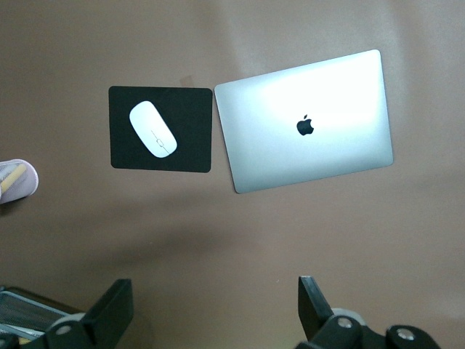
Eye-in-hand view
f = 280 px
Current distance from fingertips to the laptop in inches? Tell me briefly.
Answer: Right now, the laptop is 16.6 inches from the gripper tips.
